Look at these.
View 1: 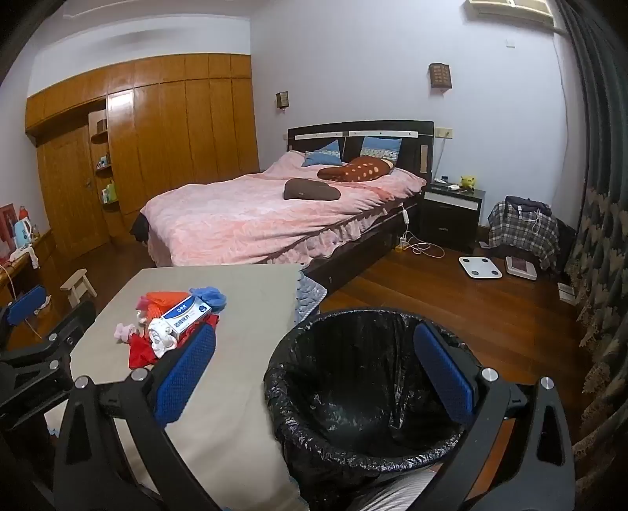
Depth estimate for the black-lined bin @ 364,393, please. The black-lined bin @ 364,393 sits 412 mm from the camera.
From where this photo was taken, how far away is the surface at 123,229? The surface at 123,229 lies at roughly 2500 mm from the camera.
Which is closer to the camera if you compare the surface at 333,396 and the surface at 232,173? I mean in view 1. Of the surface at 333,396 and the surface at 232,173, the one in front from the camera's view is the surface at 333,396.
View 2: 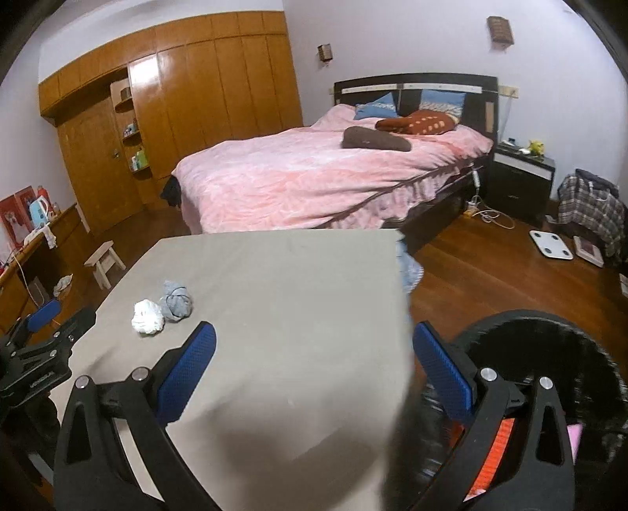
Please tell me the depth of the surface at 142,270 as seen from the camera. The scene depth at the surface at 142,270 is 444 mm.
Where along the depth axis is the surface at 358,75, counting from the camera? The z-distance from the camera to the surface at 358,75 is 2090 mm.
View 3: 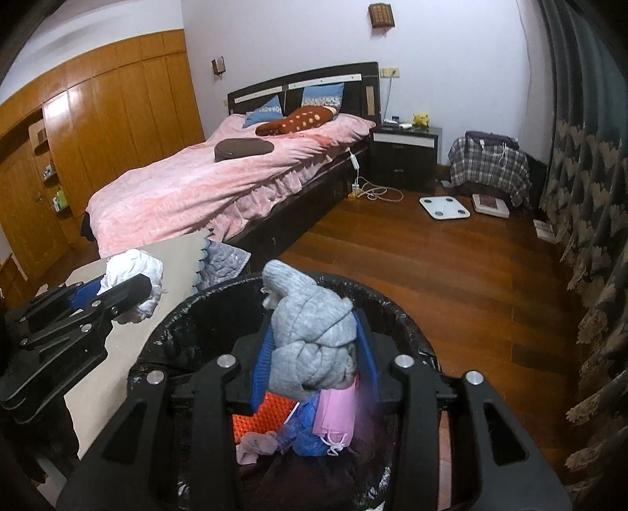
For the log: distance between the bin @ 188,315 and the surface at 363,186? In the real scene, the bin @ 188,315 and the surface at 363,186 are separated by 1663 mm, point to point.
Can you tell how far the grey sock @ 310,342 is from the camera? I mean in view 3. The estimated depth of the grey sock @ 310,342 from the camera is 96 mm.
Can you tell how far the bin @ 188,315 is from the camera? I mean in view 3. The estimated depth of the bin @ 188,315 from the camera is 297 mm.
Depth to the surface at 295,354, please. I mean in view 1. Measured from the camera, the surface at 295,354 is 364 mm away.
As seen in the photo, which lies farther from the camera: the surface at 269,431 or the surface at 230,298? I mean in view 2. Between the surface at 269,431 and the surface at 230,298, the greater distance from the camera belongs to the surface at 230,298.
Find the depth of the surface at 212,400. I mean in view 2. Measured from the camera, the surface at 212,400 is 205 mm away.
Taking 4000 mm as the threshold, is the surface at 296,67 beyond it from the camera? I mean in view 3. No.
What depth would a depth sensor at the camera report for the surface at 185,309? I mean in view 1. The range from the camera to the surface at 185,309 is 425 mm.
